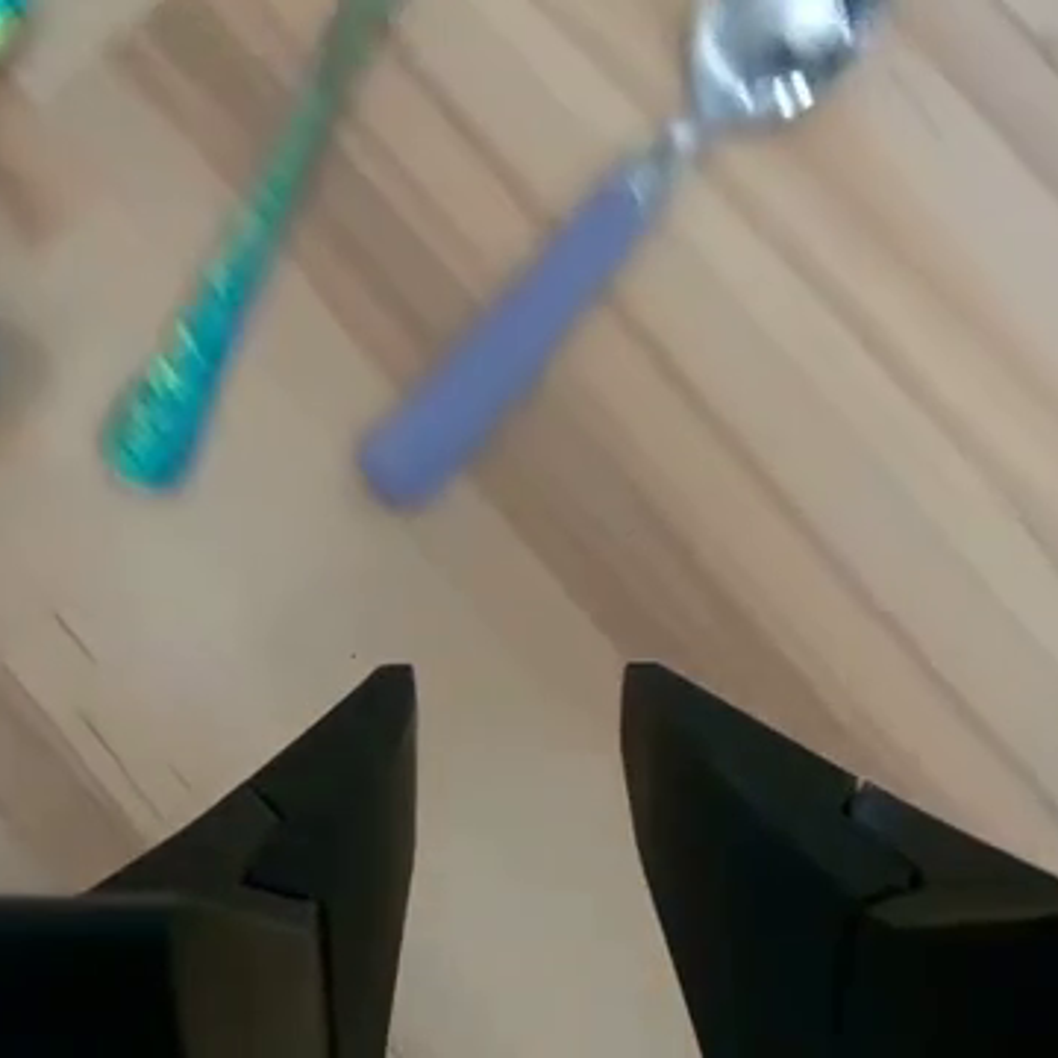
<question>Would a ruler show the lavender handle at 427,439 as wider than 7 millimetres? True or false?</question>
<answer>true</answer>
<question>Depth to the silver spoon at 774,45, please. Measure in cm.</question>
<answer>20.4 centimetres from the camera.</answer>
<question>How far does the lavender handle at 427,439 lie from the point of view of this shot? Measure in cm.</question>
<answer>20.9 centimetres.</answer>
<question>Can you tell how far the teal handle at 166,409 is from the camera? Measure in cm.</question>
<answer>Maybe 21.2 centimetres.</answer>
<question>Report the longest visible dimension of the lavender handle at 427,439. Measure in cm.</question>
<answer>9.7 centimetres or so.</answer>
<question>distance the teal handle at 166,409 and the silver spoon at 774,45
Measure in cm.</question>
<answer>Estimated: 15.4 centimetres.</answer>
